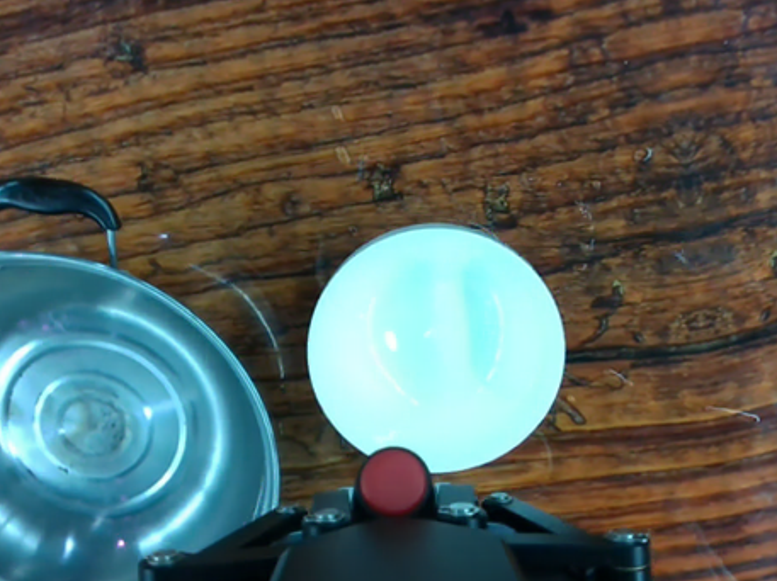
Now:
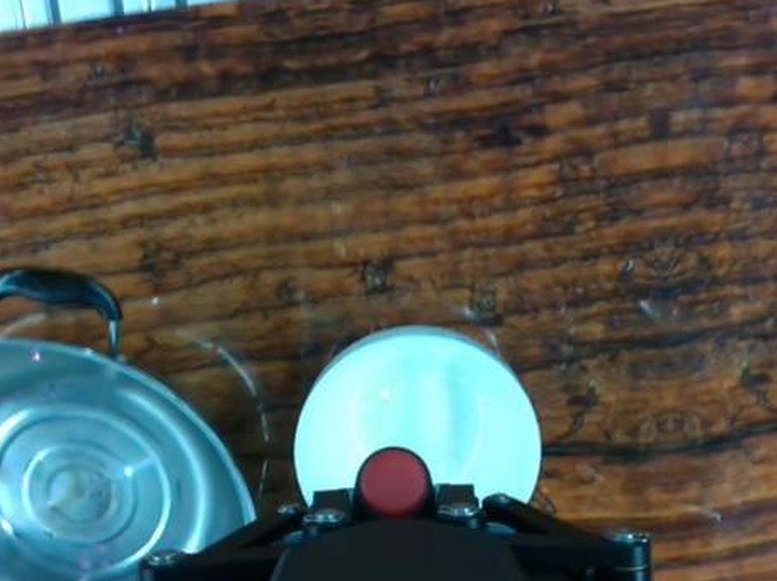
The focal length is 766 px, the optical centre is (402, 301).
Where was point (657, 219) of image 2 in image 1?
[674, 103]
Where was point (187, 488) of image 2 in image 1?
[204, 418]
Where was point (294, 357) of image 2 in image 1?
[304, 274]
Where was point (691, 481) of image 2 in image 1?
[726, 381]
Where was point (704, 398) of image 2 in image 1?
[735, 291]
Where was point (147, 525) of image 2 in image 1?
[163, 456]
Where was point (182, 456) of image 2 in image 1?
[198, 384]
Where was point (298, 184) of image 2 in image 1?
[295, 89]
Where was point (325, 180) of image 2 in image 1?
[323, 84]
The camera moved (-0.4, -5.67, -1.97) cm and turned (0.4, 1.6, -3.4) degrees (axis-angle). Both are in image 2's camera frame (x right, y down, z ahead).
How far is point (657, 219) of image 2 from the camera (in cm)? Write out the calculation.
In image 1: (674, 103)
Lens distortion: small
With the camera's turn undone = (674, 103) rotated by (-0.4, -1.6, 3.4) degrees = (661, 126)
Parallax in y = 126 - 219 = -93 px
Pixels from centre = 126 - 301 = -175 px
Depth = (focal length × move down - pixels from centre × move ahead) / parallax = (766 × (-5.67) - (-175) × (-1.97)) / (-93) = (-4343.22 - 344.75) / (-93) = -4687.97 / (-93) = 50.4 cm
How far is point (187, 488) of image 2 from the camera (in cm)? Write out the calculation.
In image 1: (204, 418)
Lens distortion: small
With the camera's turn undone = (204, 418) rotated by (-0.4, -1.6, 3.4) degrees = (174, 412)
Parallax in y = 412 - 488 = -76 px
Pixels from centre = 412 - 301 = 111 px
Depth = (focal length × move down - pixels from centre × move ahead) / parallax = (766 × (-5.67) - 111 × (-1.97)) / (-76) = (-4343.22 - (-218.67)) / (-76) = -4124.55 / (-76) = 54.3 cm
